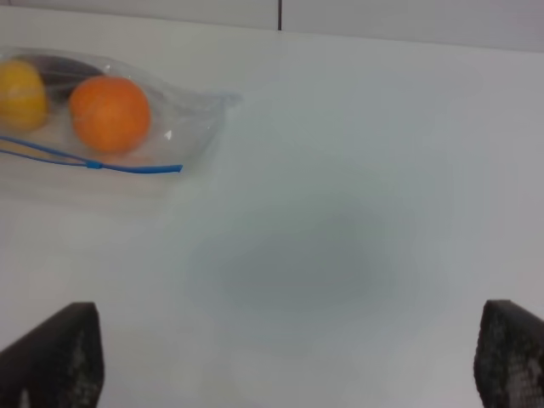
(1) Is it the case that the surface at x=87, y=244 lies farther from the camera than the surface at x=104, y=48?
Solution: no
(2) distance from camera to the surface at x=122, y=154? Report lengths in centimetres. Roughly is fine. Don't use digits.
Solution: fifty-three centimetres
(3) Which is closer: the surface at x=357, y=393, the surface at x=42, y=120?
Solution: the surface at x=357, y=393
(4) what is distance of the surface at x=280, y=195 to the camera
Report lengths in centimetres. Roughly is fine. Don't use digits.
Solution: fifty centimetres
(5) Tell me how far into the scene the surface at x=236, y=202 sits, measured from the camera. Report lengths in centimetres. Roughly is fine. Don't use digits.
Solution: forty-nine centimetres
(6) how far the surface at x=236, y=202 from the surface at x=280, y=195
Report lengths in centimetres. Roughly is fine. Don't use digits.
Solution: four centimetres
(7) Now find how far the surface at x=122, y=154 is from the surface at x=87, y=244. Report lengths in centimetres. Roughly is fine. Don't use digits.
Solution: eleven centimetres
